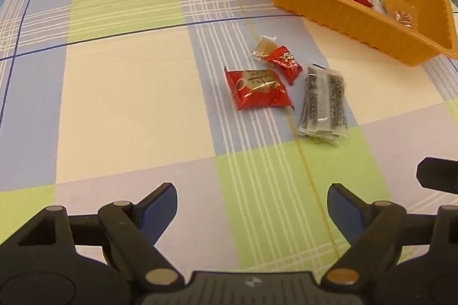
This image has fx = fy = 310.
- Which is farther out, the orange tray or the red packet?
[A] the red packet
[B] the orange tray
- B
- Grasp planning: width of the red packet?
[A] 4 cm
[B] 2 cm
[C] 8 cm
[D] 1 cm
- A
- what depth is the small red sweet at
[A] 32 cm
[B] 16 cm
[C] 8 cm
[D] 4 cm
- A
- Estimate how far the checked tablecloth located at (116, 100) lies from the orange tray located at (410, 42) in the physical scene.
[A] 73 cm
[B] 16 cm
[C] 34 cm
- C
